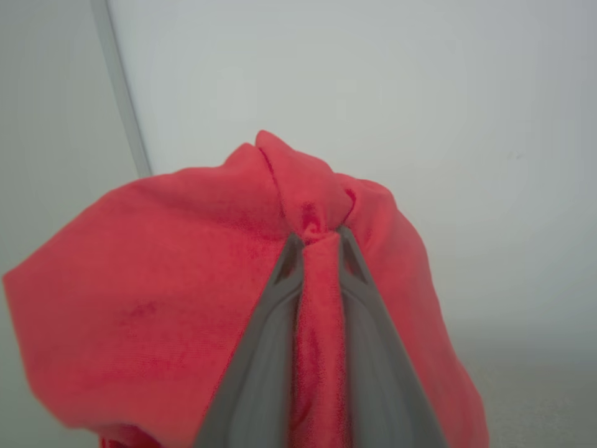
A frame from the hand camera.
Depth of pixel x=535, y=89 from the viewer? 0.38 metres
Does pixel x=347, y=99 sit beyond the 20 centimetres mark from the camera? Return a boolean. true
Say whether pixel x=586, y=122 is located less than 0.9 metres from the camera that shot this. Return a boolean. true
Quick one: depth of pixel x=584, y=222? 0.42 metres
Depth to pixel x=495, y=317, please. 0.53 metres
